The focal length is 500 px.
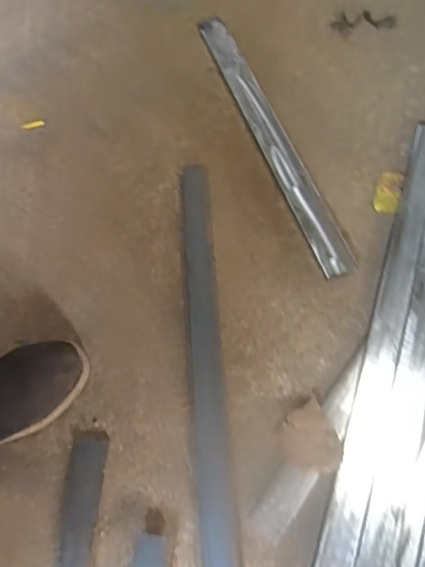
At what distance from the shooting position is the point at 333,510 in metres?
0.571

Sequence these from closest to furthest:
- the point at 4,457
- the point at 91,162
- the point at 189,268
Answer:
1. the point at 4,457
2. the point at 189,268
3. the point at 91,162

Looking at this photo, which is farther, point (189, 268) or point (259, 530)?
point (189, 268)

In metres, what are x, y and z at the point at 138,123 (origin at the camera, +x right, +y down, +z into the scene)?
(-0.131, -0.284, 0.863)

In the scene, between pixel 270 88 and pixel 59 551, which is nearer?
pixel 59 551

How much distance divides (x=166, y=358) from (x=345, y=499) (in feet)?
0.895

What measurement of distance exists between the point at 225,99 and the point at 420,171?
35.3 centimetres

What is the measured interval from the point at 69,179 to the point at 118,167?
0.080 metres

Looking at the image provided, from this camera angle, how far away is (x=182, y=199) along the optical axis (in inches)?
30.40

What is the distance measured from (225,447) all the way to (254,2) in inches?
33.57

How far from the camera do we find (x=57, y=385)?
2.033 ft

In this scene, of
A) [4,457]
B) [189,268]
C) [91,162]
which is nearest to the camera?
[4,457]

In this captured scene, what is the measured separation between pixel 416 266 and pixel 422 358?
129 millimetres

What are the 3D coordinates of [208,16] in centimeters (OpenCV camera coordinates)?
(-0.8, -53.6, 96.1)

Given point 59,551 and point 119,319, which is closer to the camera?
point 59,551

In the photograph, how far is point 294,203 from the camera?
29.15 inches

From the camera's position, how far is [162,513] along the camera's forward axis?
0.595 m

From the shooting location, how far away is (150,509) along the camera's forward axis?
59.9cm

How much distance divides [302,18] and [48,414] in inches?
33.00

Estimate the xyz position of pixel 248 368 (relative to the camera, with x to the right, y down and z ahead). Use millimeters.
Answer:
(48, 110, 655)

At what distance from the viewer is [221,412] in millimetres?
635

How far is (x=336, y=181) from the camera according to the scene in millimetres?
772

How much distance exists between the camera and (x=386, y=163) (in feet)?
2.520
